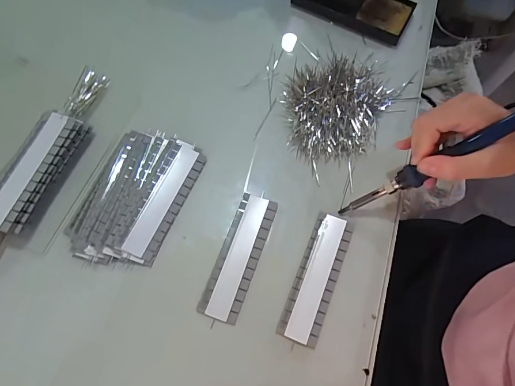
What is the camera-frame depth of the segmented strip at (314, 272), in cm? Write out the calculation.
Edges: (335, 215), (293, 342)
Actual size across the view ≈ 13.4 cm
Size in the image = √((335 − 293)² + (342 − 215)²) = 134 px
Focal length ≈ 350 px
Depth = focal length × actual size / size in the image = 350 × 13.4 / 134 = 35.0 cm
